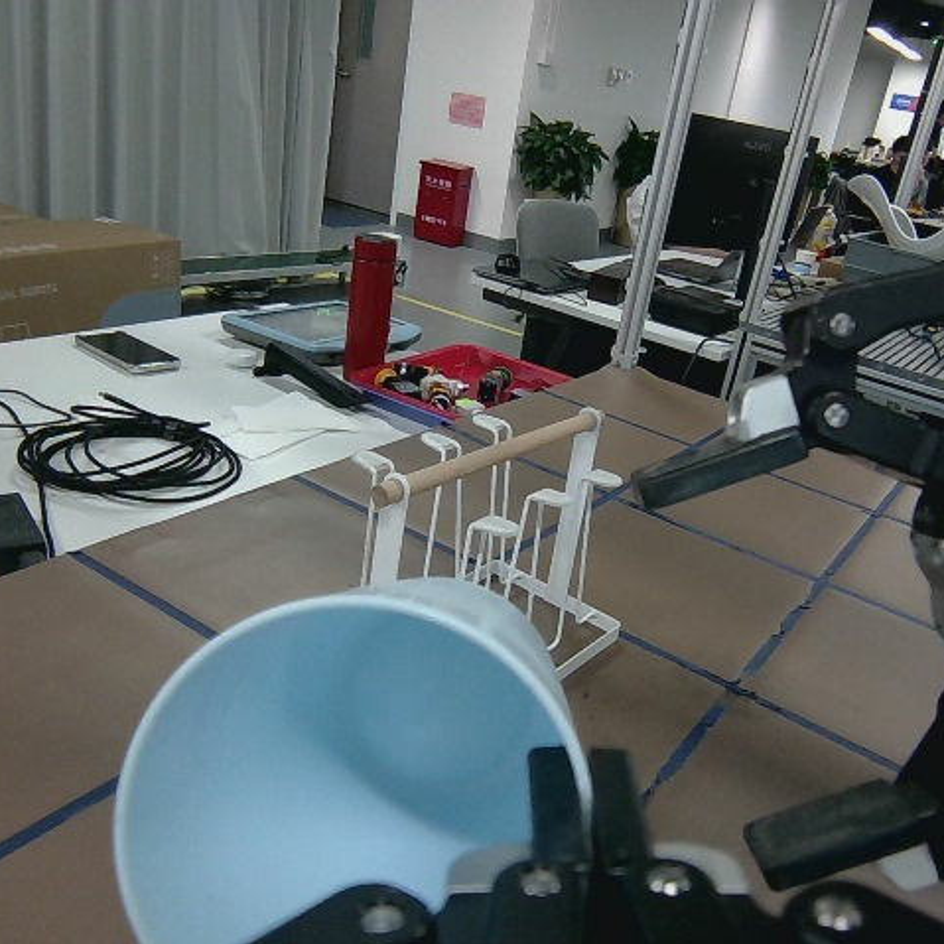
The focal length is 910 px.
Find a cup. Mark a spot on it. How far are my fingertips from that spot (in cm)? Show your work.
Where the fingertips would meet: pixel (594, 804), depth ≈ 16.0 cm
Cup: pixel (336, 747), depth ≈ 20.9 cm
Forward = object depth - fingertip depth = 20.9 - 16.0 = 4.9 cm
Right of the fingertips ≈ -5.5 cm
Down from the fingertips ≈ 0.5 cm
Total distance = sqrt(forward^2 + right^2 + down^2) = sqrt(4.9^2 + (-5.5)^2 + 0.5^2) = 7.4 cm
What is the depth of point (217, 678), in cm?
17.5
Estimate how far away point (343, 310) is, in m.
1.646
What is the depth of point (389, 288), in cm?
137.3
